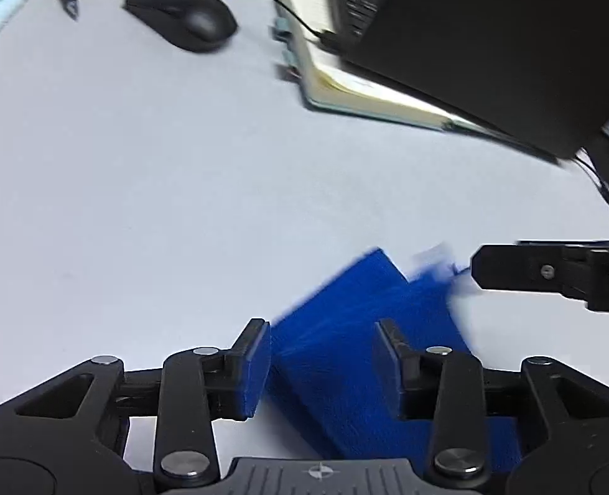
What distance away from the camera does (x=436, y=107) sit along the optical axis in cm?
40.3

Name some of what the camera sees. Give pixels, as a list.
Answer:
- blue towel (343, 337)

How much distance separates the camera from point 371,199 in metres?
0.338

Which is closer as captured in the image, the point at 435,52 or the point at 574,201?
the point at 435,52

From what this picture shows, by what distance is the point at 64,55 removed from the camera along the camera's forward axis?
30.0 cm

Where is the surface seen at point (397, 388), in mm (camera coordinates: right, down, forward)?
(21, 33, 104)

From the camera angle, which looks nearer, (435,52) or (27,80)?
(27,80)

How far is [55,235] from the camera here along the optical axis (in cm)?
23.5

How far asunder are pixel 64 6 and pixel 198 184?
22.1 cm

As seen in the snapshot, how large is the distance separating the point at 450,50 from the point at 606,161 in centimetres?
154.5

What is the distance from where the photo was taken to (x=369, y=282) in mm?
284

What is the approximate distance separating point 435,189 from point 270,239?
159mm

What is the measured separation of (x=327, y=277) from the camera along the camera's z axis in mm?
290

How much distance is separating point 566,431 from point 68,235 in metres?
0.249

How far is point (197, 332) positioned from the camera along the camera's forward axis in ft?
0.787

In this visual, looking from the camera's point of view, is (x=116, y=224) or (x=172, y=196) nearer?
(x=116, y=224)

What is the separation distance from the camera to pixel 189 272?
0.256 m

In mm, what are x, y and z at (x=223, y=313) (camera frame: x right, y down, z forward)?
(-44, 36, 251)
